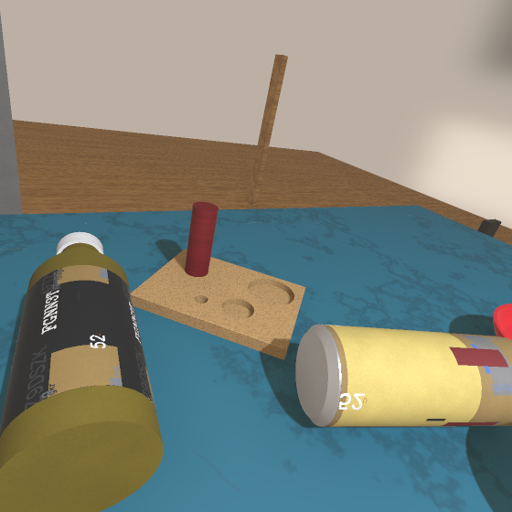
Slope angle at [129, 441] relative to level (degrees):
90
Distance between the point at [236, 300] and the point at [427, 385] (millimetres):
142
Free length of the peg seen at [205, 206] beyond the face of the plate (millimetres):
59
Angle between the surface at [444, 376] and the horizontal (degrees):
42
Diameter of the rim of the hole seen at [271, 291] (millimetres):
40
